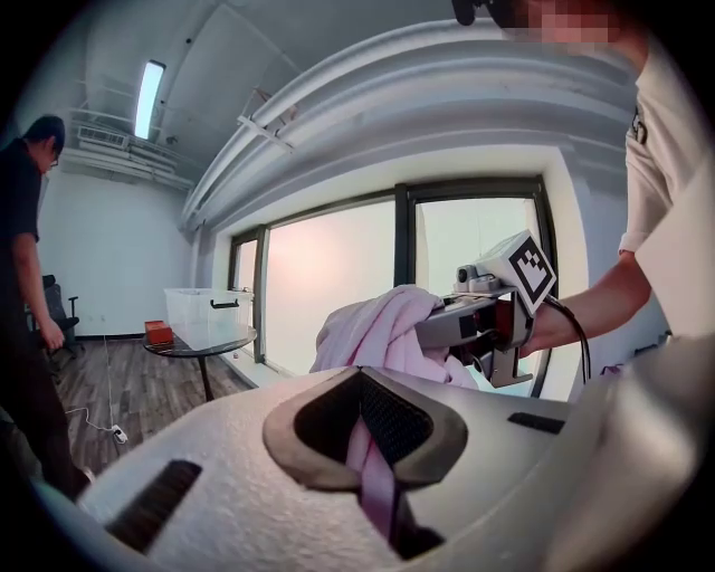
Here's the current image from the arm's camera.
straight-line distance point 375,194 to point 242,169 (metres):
1.12
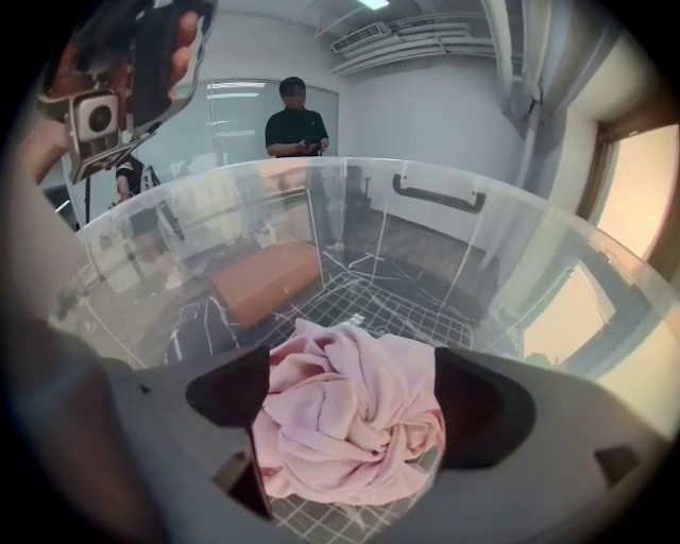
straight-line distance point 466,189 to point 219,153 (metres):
2.82
